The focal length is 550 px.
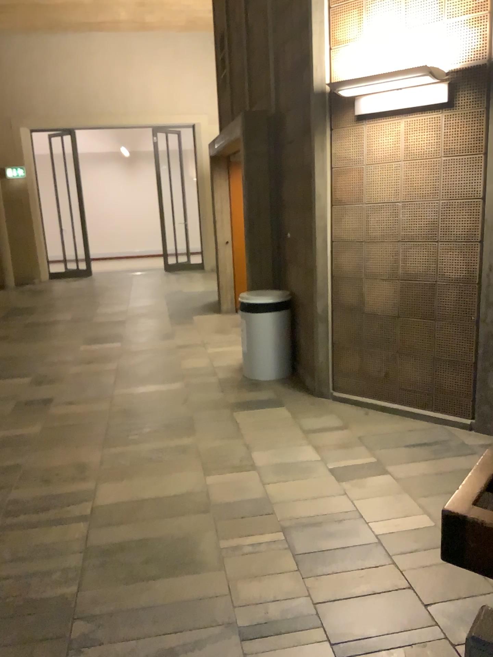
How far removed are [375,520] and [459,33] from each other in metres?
2.71

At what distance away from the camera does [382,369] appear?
153 inches

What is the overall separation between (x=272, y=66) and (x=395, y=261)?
211cm

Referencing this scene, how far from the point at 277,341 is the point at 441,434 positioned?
1.62 metres

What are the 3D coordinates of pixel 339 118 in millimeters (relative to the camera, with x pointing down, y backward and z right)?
(-1367, -3705, 629)

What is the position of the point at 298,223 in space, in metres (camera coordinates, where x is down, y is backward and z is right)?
(-0.82, -4.59, 0.44)

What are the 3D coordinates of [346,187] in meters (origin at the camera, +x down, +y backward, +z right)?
(-0.92, -3.78, 0.69)

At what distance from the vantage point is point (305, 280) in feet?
14.7

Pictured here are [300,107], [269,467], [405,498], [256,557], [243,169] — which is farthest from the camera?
[243,169]

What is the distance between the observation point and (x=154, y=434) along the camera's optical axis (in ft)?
12.1

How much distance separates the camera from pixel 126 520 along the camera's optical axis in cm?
270

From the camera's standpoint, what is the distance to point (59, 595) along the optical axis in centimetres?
221

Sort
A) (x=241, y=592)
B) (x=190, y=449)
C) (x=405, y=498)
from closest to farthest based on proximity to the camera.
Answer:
(x=241, y=592), (x=405, y=498), (x=190, y=449)

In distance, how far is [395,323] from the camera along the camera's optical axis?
12.3 ft

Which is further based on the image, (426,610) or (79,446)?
(79,446)

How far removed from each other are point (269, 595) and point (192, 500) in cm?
81

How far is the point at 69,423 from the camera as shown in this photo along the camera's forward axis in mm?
3924

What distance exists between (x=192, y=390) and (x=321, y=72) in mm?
2562

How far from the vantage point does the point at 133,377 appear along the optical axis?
4.84 meters

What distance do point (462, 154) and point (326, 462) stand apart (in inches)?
78.1

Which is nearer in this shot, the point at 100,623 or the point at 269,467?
the point at 100,623

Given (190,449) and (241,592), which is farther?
(190,449)

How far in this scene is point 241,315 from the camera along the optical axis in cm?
470
